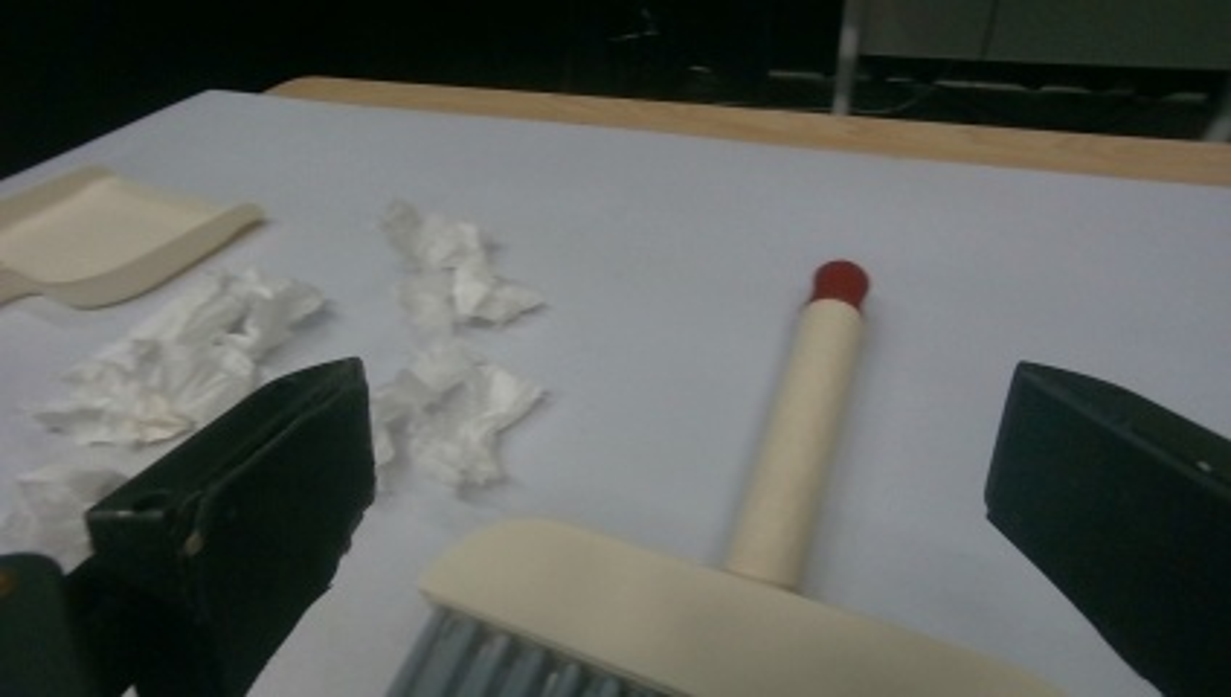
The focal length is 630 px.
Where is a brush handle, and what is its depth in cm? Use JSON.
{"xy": [767, 553], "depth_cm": 17.7}
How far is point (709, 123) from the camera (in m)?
0.453
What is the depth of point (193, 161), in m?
0.456
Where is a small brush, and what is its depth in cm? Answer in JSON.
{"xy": [576, 617], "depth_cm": 15.1}
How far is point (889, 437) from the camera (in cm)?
20.6
